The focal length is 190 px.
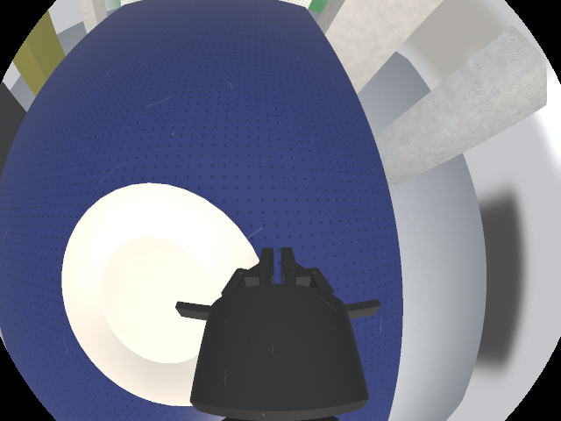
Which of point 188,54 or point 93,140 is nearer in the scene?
point 93,140

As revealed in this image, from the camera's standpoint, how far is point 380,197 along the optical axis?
235 millimetres

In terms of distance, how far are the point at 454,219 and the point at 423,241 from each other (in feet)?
3.222

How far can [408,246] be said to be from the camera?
133.6 cm

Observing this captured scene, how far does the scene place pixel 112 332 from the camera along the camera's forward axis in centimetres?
10.4

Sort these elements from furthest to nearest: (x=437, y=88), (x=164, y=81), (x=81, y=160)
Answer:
(x=437, y=88) > (x=164, y=81) > (x=81, y=160)

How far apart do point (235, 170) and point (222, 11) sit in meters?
0.466

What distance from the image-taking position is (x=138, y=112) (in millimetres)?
165

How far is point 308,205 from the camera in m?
0.198

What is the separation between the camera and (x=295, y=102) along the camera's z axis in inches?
9.17

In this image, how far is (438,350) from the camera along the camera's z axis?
1.226 meters

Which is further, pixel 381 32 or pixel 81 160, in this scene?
pixel 381 32

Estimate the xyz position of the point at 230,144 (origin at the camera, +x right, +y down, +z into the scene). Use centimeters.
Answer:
(-5.2, -7.0, 19.0)

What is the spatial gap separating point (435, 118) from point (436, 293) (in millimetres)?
1683

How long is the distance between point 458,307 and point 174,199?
298.1 centimetres

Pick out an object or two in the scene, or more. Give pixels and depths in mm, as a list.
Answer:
- plate (145,281): 130 mm

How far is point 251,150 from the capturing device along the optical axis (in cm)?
19.5

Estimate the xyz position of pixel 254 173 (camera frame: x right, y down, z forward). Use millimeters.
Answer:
(-26, -38, 190)
